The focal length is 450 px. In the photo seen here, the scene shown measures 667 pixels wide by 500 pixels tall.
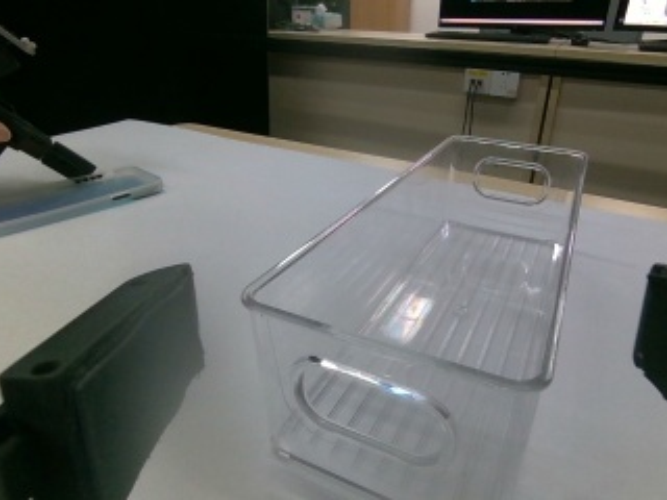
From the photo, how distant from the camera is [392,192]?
0.250 meters

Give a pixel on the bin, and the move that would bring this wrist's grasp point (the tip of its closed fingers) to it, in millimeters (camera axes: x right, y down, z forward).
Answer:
[424,313], offset (35, 32, 156)

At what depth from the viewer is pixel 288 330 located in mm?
147

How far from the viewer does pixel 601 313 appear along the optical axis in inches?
10.14

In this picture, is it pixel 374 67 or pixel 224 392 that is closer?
pixel 224 392

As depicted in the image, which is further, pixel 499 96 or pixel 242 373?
pixel 499 96

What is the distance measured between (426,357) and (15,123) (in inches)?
16.41

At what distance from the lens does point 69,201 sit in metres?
0.408

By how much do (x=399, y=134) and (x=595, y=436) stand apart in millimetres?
1533

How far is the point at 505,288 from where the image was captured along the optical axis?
0.935 feet

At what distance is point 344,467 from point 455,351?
9.2 centimetres

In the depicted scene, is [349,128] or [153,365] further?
[349,128]

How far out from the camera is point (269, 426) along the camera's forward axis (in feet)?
0.589

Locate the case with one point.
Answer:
(59, 198)

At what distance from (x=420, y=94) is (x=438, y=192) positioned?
1305 mm

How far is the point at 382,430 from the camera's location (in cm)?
19.1

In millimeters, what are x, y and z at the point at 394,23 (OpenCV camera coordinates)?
(366, -1333, 2634)

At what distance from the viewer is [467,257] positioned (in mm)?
320

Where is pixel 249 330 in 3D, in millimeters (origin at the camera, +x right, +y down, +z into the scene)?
(-46, 45, 258)
